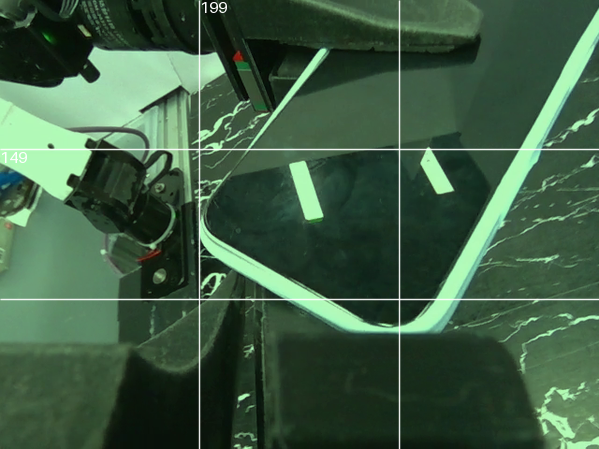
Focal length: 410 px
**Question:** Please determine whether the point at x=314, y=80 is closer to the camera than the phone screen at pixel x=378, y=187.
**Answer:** no

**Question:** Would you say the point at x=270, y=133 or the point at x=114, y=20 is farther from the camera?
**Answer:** point at x=114, y=20

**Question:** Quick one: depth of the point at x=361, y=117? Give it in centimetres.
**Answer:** 12.0

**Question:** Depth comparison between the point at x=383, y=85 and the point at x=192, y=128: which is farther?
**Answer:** point at x=192, y=128

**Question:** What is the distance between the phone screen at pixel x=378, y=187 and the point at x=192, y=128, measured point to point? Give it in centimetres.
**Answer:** 57.4

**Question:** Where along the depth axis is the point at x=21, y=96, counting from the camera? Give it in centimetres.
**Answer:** 63.7

